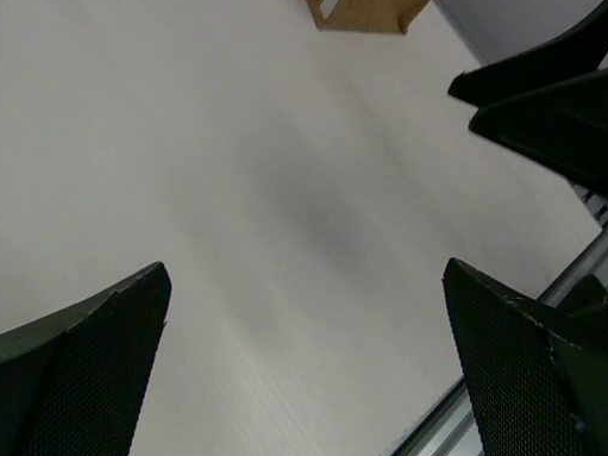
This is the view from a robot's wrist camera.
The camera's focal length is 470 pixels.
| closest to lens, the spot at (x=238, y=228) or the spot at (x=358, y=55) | spot at (x=238, y=228) |
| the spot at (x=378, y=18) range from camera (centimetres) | 58.4 |
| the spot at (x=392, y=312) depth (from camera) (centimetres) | 42.7 |
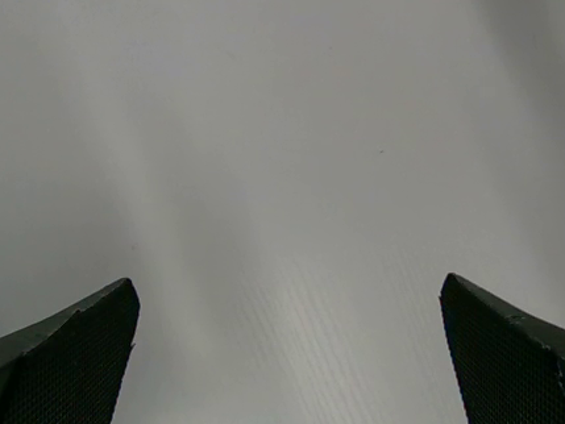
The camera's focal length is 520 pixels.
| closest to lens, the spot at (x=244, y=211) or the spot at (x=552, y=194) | spot at (x=244, y=211) |
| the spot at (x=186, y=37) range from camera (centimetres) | 31.0 |
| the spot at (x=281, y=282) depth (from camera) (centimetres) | 29.6 |
